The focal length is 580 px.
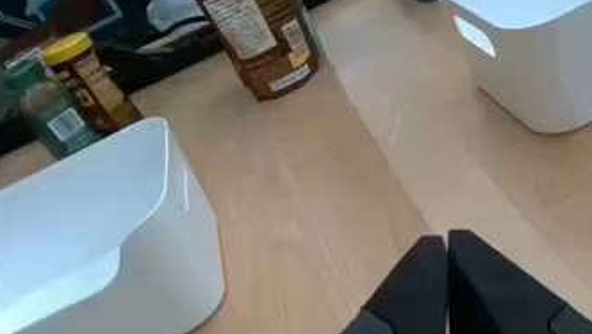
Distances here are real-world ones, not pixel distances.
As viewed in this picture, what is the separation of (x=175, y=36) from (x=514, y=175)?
0.614 meters

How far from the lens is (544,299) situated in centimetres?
7.2

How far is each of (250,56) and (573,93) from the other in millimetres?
308

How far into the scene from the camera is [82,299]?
0.318 meters

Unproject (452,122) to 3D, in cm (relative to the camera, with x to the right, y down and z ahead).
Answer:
(11.2, -3.2, 40.3)

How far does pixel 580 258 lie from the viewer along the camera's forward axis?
0.262 meters

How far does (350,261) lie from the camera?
13.25 inches

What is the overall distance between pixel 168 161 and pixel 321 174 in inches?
4.52

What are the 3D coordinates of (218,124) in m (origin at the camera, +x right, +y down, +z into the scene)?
(-0.071, -0.042, 0.575)

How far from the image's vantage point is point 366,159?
41.2 cm

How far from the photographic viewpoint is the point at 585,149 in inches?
12.51

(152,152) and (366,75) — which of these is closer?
(152,152)

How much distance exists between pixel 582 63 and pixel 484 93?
0.117 metres

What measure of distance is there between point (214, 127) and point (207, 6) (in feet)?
0.381

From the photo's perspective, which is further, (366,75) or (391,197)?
(366,75)

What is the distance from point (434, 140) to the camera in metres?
0.394

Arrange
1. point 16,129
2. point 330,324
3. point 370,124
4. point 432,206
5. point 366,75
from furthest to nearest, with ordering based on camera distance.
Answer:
point 16,129
point 366,75
point 370,124
point 432,206
point 330,324

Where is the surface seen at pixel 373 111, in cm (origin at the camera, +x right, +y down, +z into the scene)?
(6.4, -4.5, 46.4)

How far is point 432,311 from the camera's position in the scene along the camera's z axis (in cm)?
7.1

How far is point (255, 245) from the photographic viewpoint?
392 millimetres

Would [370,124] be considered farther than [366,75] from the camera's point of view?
No

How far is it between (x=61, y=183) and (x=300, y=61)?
0.226 meters

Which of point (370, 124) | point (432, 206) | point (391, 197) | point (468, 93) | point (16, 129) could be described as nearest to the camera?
point (432, 206)
